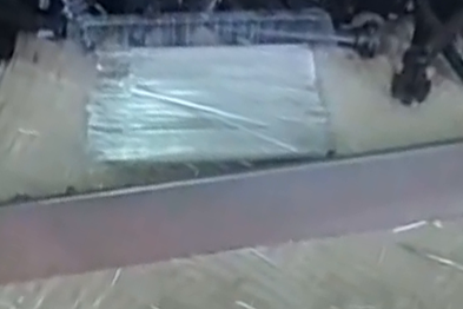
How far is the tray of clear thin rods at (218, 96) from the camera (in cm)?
41.7
